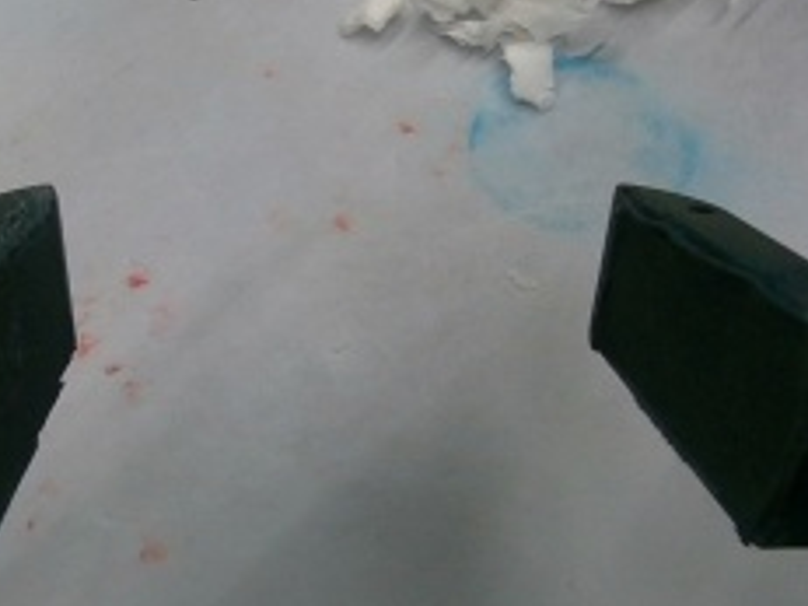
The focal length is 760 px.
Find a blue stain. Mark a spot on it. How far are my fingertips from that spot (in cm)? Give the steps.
Where the fingertips would meet: at (327, 251), depth ~ 10.8 cm
Blue stain: at (554, 155), depth ~ 15.9 cm
Ahead = object depth - fingertip depth = 15.9 - 10.8 = 5.1 cm
Right of the fingertips ~ 5.0 cm
Down from the fingertips ~ -2.2 cm
Straight-line distance = sqrt(ahead**2 + right**2 + down**2) = sqrt(5.1**2 + 5.0**2 + (-2.2)**2) = 7.5 cm
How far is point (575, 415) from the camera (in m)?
0.128
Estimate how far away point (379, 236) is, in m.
0.157
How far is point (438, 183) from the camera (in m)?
0.161
